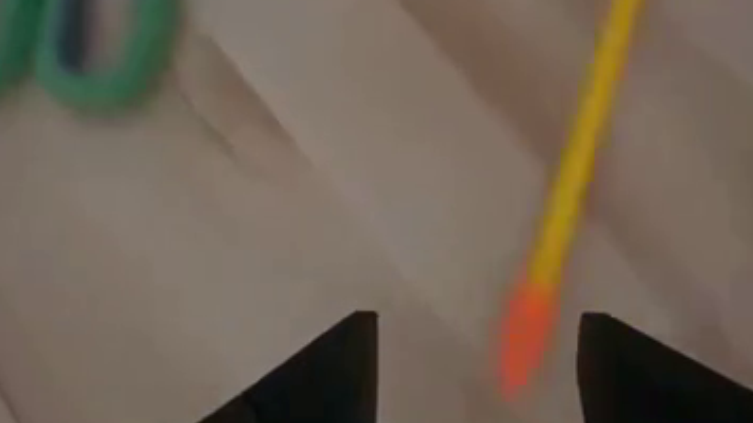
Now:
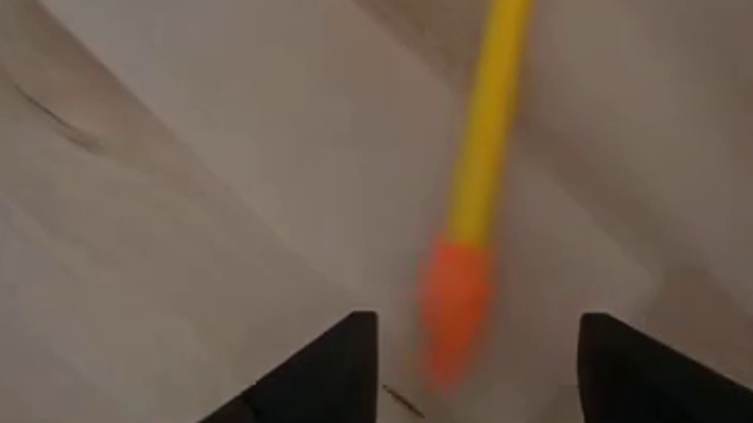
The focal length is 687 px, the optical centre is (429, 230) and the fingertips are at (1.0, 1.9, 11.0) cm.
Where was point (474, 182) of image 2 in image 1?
[552, 238]
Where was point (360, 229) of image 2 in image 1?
[456, 264]
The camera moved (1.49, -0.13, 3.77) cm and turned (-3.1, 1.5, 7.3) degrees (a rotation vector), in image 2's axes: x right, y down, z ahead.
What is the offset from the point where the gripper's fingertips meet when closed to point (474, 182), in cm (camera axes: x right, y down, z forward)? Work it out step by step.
In image 1: (552, 238)
Lens distortion: small
With the camera's turn undone = (552, 238) rotated by (3.1, -1.5, -7.3) degrees = (531, 186)
Parallax in x = 531 - 474 = 57 px
Pixels from centre = 531 - 429 = 102 px
Depth = (focal length * move right - pixels from centre * move ahead) / parallax = (687 * 1.49 - 102 * 3.77) / 57 = (1023.63 - 384.54) / 57 = 639.09 / 57 = 11.2 cm
Right of the camera = (x - centre x) * depth / focal length = (474 - 429) * 11.2 / 687 = 0.7 cm
Down from the camera = (y - centre y) * depth / focal length = (182 - 230) * 11.2 / 687 = -0.8 cm
Offset = (right, down, depth) - fingertips = (0.7, -0.8, 11.2) - (1.0, 1.9, 11.0) = (-0.3, -2.7, 0.2) cm
If I closed now, would that point be between the fingertips? no
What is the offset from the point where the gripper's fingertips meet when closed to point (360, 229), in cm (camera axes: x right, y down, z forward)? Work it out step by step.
In image 1: (456, 264)
Lens distortion: small
With the camera's turn undone = (456, 264) rotated by (3.1, -1.5, -7.3) degrees = (440, 224)
Parallax in x = 440 - 360 = 80 px
Pixels from centre = 440 - 429 = 11 px
Depth = (focal length * move right - pixels from centre * move ahead) / parallax = (687 * 1.49 - 11 * 3.77) / 80 = (1023.63 - 41.47) / 80 = 982.16 / 80 = 12.3 cm
Right of the camera = (x - centre x) * depth / focal length = (360 - 429) * 12.3 / 687 = -1.2 cm
Down from the camera = (y - centre y) * depth / focal length = (229 - 230) * 12.3 / 687 = 0.0 cm
Offset = (right, down, depth) - fingertips = (-1.2, 0.0, 12.3) - (1.0, 1.9, 11.0) = (-2.2, -1.9, 1.3) cm
If I closed now, would that point be between the fingertips? no
